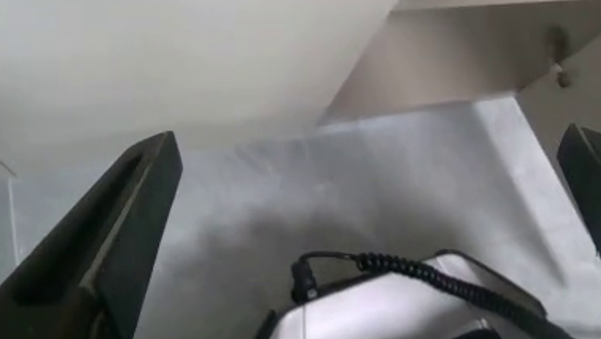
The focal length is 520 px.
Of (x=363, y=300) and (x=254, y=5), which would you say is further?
(x=363, y=300)

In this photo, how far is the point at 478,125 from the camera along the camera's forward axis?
96.6 centimetres

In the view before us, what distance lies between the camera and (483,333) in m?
0.61

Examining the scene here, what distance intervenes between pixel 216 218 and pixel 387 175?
0.986ft

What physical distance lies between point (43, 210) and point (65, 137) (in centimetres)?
25.8

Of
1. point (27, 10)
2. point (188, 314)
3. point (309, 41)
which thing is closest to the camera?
point (27, 10)

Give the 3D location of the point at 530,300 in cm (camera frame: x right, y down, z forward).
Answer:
(29.8, 16.9, 64.5)

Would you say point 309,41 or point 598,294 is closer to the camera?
point 309,41

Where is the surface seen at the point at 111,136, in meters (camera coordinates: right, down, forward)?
(-0.203, -0.036, 0.571)

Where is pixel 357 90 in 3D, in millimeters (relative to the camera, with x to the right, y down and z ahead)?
(86, -118, 771)

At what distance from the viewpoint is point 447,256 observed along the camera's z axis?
63.0 cm

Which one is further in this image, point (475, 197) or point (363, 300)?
point (475, 197)

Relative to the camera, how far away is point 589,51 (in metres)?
0.70

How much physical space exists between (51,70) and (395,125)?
2.070 ft

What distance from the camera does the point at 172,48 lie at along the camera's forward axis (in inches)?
16.41

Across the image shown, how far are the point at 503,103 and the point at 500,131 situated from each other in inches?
2.41

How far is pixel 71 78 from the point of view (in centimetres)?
42.5

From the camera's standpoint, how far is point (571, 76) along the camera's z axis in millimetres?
743

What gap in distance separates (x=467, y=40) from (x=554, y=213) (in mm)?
384

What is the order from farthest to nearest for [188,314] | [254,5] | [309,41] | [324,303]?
[188,314], [324,303], [309,41], [254,5]

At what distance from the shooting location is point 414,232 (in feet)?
2.90

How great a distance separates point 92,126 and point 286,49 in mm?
216

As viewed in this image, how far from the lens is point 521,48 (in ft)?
2.71
